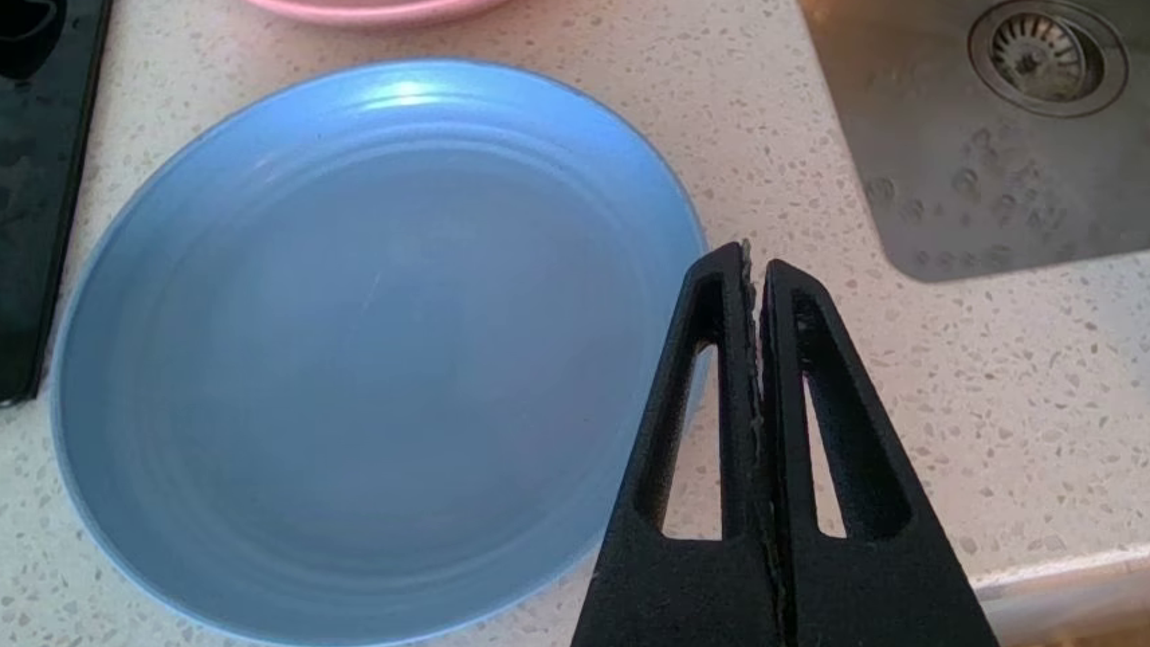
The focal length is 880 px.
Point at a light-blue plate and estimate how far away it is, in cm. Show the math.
Position in the image: (369, 309)
Opposite edges: (256, 639), (464, 60)
Size in the image = sqrt((464 - 256)**2 + (639 - 60)**2) = 615 px
Physical size ~ 20.4 cm
Distance from the camera = focal length * physical size / size in the image = 880 * 20.4 / 615 = 29.2 cm
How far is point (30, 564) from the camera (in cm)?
26.7
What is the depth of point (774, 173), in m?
0.33
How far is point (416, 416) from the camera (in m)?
0.28
